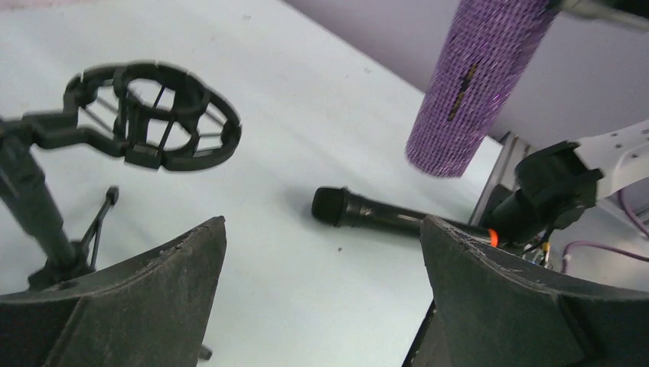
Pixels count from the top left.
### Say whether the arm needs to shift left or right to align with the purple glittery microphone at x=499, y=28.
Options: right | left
right

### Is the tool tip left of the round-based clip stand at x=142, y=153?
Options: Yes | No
No

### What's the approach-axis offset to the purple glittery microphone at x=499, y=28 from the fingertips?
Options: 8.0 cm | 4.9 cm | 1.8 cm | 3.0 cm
4.9 cm

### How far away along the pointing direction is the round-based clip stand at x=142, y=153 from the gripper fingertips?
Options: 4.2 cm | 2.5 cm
4.2 cm

